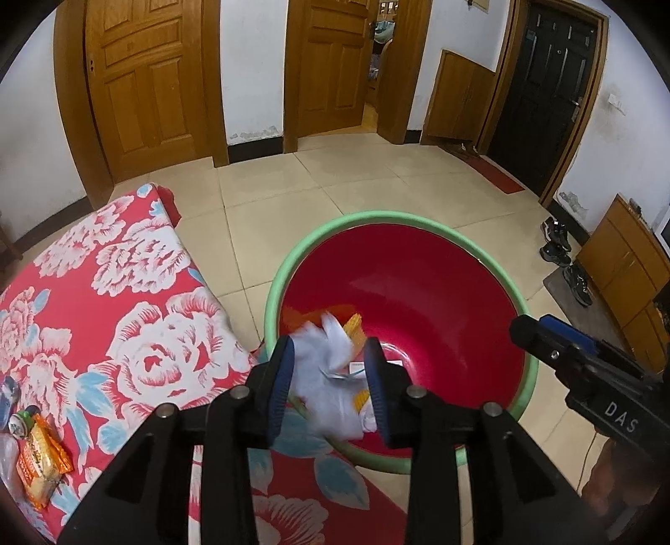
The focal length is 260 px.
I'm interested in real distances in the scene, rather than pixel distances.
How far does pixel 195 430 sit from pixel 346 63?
2182 millimetres

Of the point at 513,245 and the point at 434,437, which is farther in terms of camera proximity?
the point at 513,245

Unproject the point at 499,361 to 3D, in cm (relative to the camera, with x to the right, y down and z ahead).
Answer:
(17.1, 8.5, 21.2)

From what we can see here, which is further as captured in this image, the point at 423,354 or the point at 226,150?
the point at 226,150

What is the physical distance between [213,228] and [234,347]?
3.348 feet

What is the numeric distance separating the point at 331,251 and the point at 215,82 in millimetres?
1374

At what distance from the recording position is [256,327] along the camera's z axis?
75.3 centimetres

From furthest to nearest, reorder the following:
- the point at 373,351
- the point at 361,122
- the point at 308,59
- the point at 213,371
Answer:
1. the point at 361,122
2. the point at 308,59
3. the point at 213,371
4. the point at 373,351

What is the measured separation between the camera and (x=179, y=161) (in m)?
1.40

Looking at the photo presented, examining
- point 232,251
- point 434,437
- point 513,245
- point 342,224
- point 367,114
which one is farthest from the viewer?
point 367,114

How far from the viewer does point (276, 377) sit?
0.290 feet

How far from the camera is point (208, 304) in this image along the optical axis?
16.3 centimetres

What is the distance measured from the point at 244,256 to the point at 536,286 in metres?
1.34

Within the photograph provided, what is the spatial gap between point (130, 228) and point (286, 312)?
0.19 meters

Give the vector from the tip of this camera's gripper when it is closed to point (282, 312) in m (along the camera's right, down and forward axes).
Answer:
(-0.041, -0.006, 0.079)

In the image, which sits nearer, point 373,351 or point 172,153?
point 373,351

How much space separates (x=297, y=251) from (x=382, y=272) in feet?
0.43

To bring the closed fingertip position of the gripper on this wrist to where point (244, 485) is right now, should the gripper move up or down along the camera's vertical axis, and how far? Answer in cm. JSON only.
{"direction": "down", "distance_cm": 1.7}

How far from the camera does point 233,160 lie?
1383 millimetres

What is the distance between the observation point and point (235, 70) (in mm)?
962

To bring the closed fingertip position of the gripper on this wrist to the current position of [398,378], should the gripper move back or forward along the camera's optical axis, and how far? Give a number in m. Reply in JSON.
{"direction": "back", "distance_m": 0.043}

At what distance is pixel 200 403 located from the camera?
0.12 metres

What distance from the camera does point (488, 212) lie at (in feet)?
4.33

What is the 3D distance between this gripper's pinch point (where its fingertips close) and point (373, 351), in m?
0.03

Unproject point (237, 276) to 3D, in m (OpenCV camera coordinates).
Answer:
(-0.335, -0.002, 0.870)

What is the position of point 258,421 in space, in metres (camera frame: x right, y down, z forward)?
(-0.022, 0.044, 0.068)

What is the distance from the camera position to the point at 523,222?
133.2 centimetres
